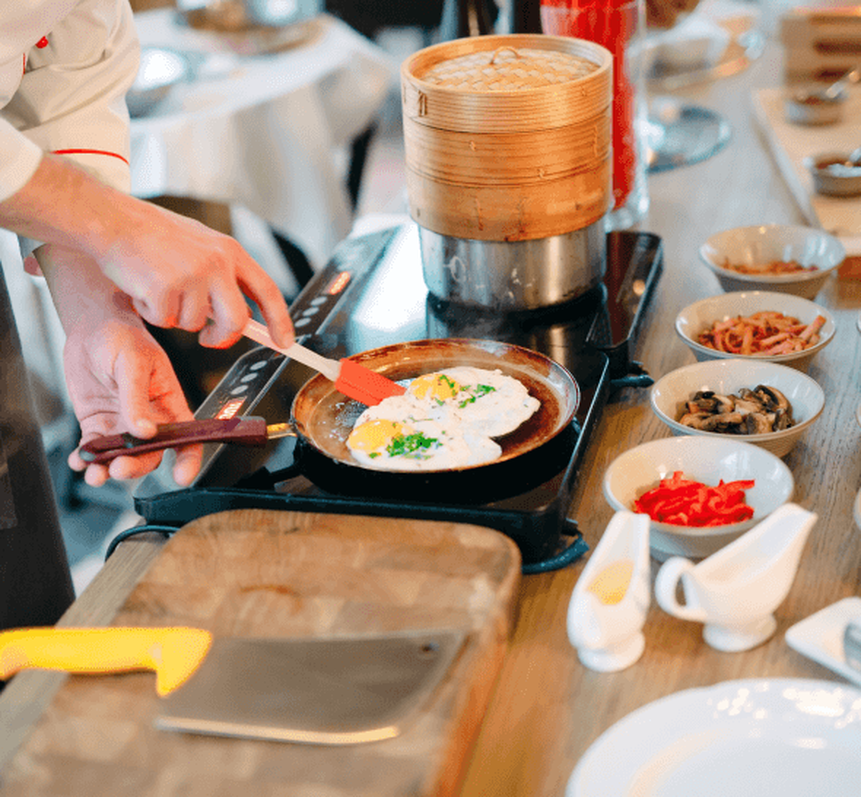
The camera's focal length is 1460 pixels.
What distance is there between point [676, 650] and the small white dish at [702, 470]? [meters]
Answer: 0.151
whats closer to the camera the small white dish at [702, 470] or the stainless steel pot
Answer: small white dish
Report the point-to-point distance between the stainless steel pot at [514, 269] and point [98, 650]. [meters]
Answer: 0.525
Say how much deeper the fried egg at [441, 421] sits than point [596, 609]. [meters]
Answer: 0.197
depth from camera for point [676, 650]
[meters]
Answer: 0.979
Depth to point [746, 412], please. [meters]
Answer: 1.126
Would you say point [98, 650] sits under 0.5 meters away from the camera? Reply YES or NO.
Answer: NO.
